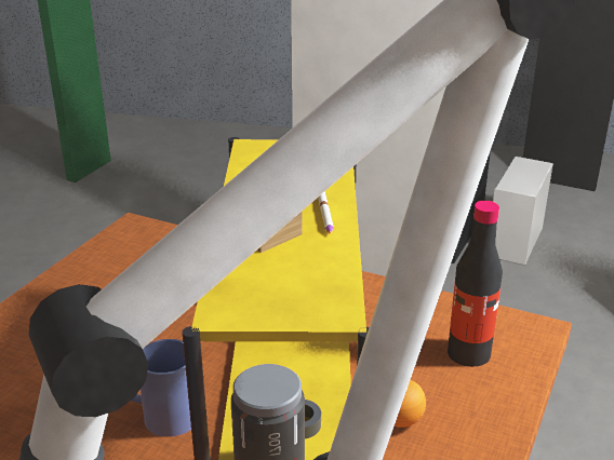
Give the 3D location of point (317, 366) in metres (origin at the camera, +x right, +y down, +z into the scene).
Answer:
(0.014, 0.181, 1.101)

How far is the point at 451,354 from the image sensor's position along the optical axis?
1.13m

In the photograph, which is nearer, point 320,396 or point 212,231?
point 212,231

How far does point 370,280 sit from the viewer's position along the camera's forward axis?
4.274 ft

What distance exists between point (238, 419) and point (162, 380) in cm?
13.9

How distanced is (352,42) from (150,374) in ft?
5.01

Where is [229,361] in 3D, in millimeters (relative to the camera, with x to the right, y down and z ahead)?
(-105, 178, 1129)

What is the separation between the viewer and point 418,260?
567mm

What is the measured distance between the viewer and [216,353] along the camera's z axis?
1.14 m

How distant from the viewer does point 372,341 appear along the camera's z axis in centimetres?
60.2

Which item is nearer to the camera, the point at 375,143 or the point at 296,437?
the point at 375,143

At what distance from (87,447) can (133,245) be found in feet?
3.02

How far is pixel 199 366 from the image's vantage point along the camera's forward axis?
2.481ft

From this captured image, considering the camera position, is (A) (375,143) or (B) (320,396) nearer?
(A) (375,143)

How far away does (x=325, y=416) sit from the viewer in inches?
40.05

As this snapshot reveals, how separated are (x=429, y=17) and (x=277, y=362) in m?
0.69

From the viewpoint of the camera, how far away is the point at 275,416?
2.785 ft
